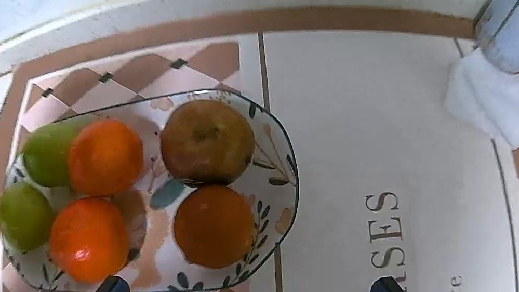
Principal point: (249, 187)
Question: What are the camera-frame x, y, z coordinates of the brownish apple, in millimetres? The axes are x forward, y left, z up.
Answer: (201, 26, 32)

